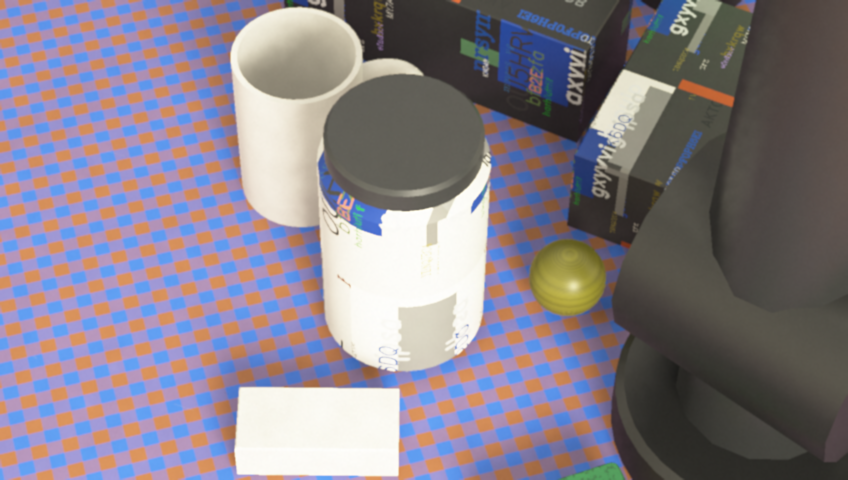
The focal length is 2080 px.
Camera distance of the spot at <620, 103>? 42.9 inches
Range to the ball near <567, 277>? 41.4 inches
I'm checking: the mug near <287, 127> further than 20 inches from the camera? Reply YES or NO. YES
